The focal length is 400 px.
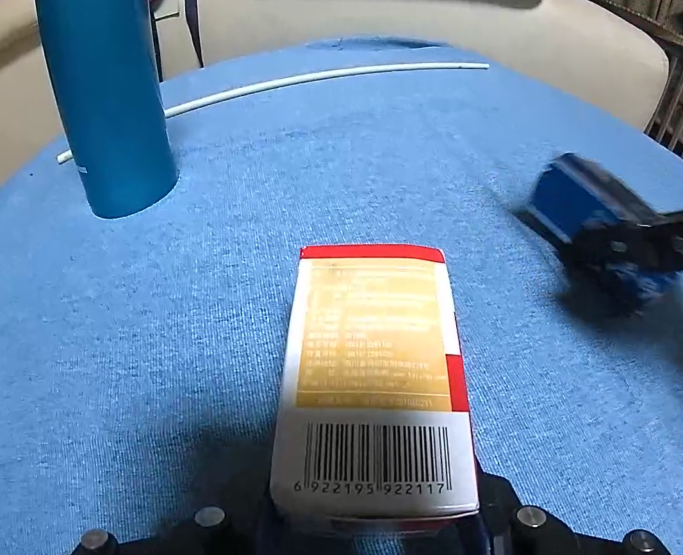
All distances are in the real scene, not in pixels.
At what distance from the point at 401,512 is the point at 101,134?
0.745 feet

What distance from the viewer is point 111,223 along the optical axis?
8.38 inches

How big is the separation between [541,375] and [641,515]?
7.7 centimetres

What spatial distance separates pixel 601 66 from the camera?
1.761 ft

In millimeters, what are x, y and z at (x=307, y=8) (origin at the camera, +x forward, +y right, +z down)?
(485, -56, -405)

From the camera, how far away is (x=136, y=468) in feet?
0.38

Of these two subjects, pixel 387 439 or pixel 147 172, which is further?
pixel 147 172

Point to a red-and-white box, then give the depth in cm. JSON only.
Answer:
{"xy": [376, 377], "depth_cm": 9.1}

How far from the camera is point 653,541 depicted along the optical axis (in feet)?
0.16

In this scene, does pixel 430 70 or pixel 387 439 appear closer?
pixel 387 439

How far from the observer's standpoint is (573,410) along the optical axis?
0.14 m

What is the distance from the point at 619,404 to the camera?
137 mm

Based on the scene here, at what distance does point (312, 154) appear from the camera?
0.27 metres

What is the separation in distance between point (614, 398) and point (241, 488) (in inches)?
6.17

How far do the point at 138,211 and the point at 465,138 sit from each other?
0.25 m

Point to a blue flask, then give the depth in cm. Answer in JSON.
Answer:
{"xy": [104, 63], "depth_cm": 15.6}

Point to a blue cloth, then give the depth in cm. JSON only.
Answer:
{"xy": [109, 351], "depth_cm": 14.9}

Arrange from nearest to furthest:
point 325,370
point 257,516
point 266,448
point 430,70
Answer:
1. point 257,516
2. point 325,370
3. point 266,448
4. point 430,70

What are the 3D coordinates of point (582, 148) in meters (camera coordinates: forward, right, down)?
(0.331, 0.238, -0.141)

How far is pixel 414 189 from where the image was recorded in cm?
23.9
